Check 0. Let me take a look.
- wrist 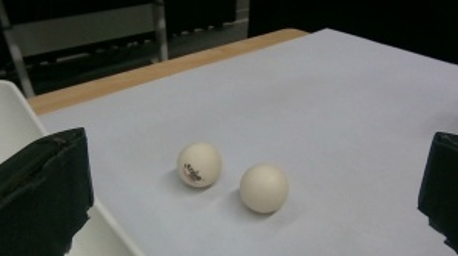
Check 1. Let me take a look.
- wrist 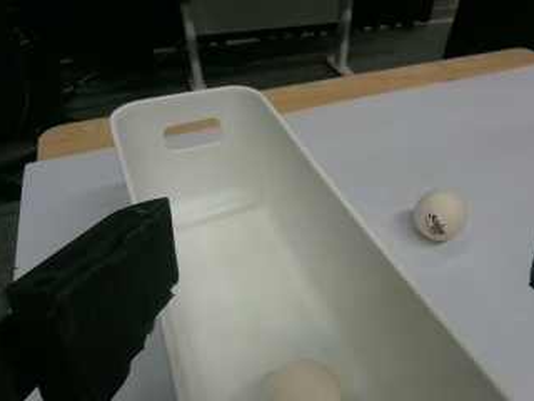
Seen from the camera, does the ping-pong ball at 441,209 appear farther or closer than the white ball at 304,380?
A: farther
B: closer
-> A
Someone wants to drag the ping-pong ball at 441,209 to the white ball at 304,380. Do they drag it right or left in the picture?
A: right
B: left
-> B
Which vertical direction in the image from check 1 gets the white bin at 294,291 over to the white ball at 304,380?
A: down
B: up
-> A
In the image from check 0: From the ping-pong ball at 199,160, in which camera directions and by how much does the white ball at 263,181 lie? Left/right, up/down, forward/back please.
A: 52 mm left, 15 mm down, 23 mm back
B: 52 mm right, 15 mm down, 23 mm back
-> B
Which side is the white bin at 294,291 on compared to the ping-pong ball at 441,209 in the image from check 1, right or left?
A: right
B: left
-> B
